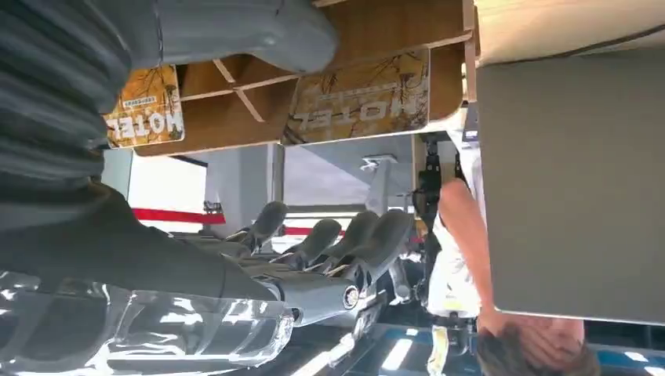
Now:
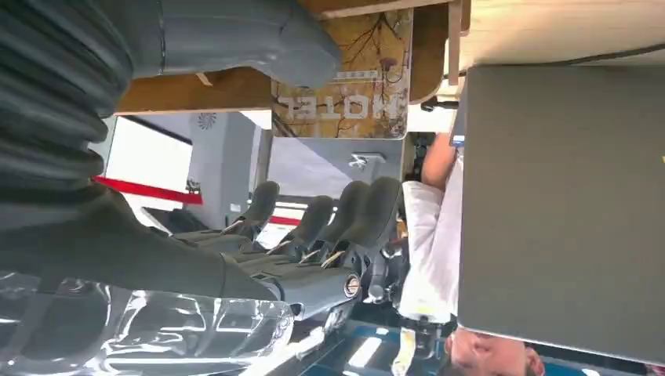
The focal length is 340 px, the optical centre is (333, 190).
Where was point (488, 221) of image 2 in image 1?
[511, 211]
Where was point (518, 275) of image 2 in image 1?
[546, 259]
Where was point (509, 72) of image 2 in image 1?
[514, 68]
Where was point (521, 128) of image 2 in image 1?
[532, 120]
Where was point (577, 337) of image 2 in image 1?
[610, 311]
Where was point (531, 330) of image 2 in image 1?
[565, 309]
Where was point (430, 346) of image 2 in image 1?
[463, 342]
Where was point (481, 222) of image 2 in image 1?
[504, 212]
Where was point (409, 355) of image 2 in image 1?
[443, 352]
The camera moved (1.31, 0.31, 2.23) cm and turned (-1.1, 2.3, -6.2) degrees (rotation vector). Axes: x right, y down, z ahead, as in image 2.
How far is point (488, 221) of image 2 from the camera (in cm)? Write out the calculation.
In image 1: (511, 211)
Lens distortion: small
Without the rotation = (511, 211) rotated by (1.1, -2.3, 6.2) degrees = (491, 222)
Shift in x = 491 - 488 = 3 px, too small to triangulate
Estimated depth ≈ 26.7 cm
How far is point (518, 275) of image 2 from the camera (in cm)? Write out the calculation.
In image 1: (546, 259)
Lens distortion: small
Without the rotation = (546, 259) rotated by (1.1, -2.3, 6.2) degrees = (519, 272)
Shift in y = 272 - 275 = -3 px, too small to triangulate
Estimated depth ≈ 24.3 cm
